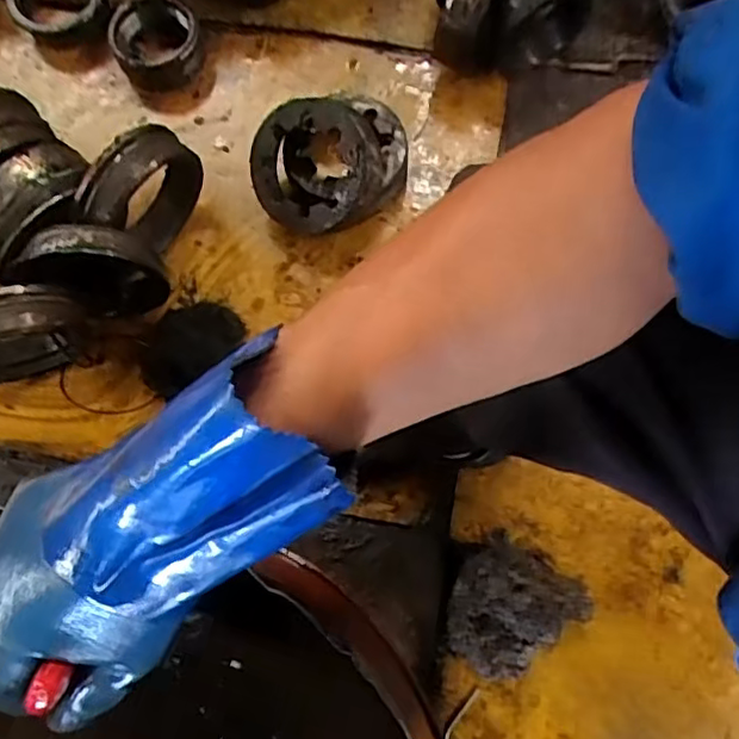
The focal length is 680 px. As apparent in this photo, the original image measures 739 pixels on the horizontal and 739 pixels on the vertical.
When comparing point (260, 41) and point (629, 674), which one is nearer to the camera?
point (629, 674)

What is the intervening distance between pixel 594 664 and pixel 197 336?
611 millimetres

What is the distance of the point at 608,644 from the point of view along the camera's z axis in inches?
31.48

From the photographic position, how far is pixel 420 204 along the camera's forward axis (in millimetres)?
1007

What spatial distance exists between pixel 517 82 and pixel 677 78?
2.946 feet

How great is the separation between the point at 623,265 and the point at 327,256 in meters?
0.69

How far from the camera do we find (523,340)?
284 millimetres

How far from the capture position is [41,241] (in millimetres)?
738

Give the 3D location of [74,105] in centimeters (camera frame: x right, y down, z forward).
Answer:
(-41.7, -37.4, 96.2)

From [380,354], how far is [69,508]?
0.14 m

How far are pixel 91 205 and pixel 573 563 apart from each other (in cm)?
69.7

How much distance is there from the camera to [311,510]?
267 millimetres

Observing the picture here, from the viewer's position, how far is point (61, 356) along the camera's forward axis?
87.5cm

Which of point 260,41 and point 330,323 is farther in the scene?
point 260,41

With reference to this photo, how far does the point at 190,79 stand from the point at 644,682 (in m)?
0.97

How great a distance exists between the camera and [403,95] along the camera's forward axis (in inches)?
41.14

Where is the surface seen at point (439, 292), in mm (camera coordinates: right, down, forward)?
(28, -31, 273)

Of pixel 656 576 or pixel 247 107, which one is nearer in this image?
pixel 656 576

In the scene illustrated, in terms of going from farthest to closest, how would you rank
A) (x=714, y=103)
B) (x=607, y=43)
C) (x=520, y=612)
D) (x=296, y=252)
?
(x=607, y=43)
(x=296, y=252)
(x=520, y=612)
(x=714, y=103)

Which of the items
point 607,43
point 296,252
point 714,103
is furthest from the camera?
point 607,43

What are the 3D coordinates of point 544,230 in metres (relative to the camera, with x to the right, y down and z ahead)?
(0.068, -0.054, 0.267)

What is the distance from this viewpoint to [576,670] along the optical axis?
79.3 cm

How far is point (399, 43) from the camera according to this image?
1056 millimetres
